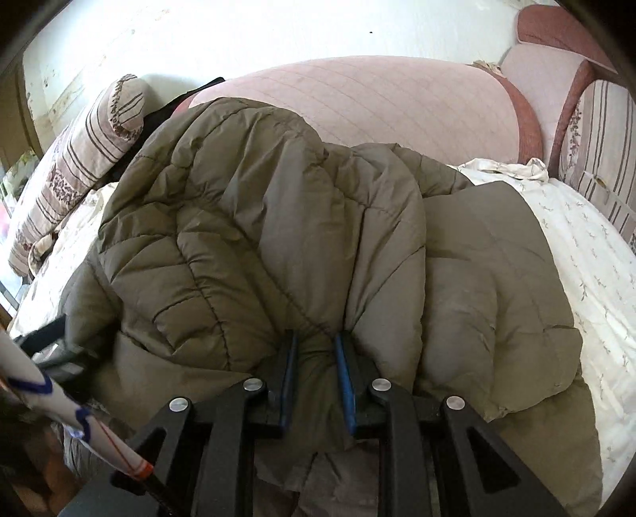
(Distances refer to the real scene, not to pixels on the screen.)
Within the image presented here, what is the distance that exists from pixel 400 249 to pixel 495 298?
6.0 centimetres

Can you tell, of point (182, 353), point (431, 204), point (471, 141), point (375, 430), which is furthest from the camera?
point (471, 141)

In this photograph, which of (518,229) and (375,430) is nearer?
(375,430)

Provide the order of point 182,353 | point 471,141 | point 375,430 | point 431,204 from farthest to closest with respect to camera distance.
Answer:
point 471,141, point 431,204, point 182,353, point 375,430

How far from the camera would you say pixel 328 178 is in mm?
131

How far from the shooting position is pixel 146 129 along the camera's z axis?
1.359 feet

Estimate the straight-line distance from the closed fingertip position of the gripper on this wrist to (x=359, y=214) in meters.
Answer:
0.074

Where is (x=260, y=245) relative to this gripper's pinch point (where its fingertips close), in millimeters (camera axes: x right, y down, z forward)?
(-31, -52, 1)

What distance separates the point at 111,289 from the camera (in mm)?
106

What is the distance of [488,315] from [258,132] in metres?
0.167

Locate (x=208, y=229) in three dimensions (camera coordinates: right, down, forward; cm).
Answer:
(-5.9, -2.5, 12.5)

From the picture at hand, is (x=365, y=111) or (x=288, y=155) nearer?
(x=288, y=155)

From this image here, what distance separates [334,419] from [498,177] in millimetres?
419

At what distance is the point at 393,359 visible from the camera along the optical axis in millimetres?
96

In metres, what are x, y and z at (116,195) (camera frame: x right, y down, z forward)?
(-0.135, -0.054, 0.119)

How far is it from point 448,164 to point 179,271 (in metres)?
0.418

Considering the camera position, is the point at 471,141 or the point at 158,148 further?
the point at 471,141

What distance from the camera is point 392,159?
5.75 inches

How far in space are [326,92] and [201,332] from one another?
387 millimetres

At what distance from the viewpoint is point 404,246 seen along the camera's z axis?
0.390 feet

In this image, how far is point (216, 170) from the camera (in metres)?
0.132

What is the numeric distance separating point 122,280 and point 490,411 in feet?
0.649

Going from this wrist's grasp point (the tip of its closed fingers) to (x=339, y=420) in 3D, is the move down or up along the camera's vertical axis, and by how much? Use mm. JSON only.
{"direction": "down", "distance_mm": 29}

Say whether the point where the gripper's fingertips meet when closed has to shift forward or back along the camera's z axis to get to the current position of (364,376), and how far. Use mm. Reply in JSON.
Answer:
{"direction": "back", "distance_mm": 44}

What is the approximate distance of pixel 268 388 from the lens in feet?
0.255

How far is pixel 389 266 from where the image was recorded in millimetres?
118

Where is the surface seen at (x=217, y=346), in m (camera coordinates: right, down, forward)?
(-0.044, 0.032, 0.101)
